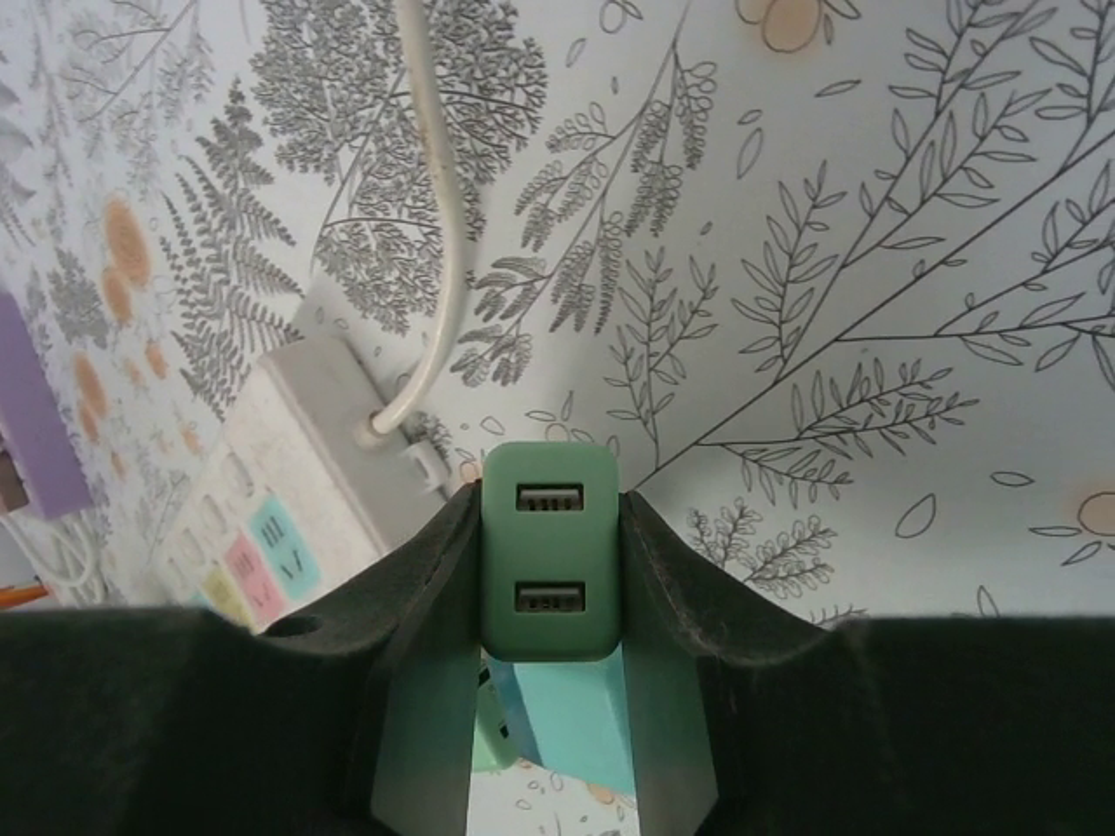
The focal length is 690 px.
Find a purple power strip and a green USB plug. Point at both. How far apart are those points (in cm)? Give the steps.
Purple power strip: at (32, 431), depth ≈ 46.7 cm
Green USB plug: at (551, 492), depth ≈ 13.1 cm
Offset across the image ≈ 36.3 cm
Depth offset = 46.7 − 13.1 = 33.6 cm
Straight-line distance = √(offset across the image² + depth offset²) = √(36.3² + 33.6²) = 49.5 cm
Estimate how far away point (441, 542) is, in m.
0.108
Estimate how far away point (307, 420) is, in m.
0.205
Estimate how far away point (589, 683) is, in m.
0.169
